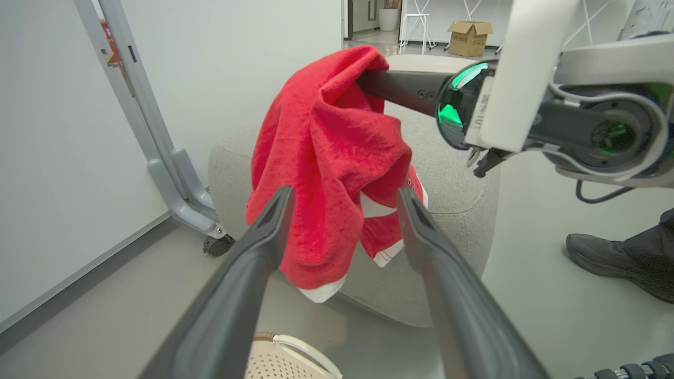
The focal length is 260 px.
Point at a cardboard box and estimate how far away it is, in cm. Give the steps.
Location: (468, 36)
Opposite edges: (450, 38), (487, 39)
Apparent span = √((487 - 450)² + (39 - 38)²) = 37 px
True span ≈ 39.9 cm
Distance = focal length × true span / apparent span = 260 × 39.9 / 37 = 280.4 cm
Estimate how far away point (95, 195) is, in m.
0.562
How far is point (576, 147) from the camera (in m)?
0.117
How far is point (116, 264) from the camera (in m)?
0.668
